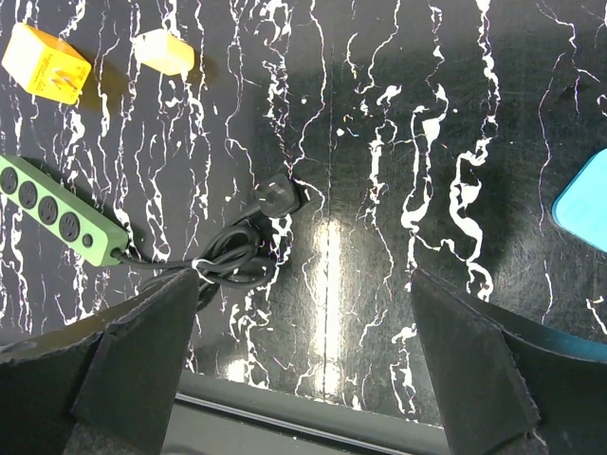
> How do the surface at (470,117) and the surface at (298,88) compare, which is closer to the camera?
surface at (470,117)
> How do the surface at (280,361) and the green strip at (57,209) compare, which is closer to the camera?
surface at (280,361)
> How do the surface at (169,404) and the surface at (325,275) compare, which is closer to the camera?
surface at (169,404)
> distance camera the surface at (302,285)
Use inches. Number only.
14.2
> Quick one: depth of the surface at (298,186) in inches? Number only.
14.2
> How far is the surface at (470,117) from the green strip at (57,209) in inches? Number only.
18.7
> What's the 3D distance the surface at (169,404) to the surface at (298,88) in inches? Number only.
12.1
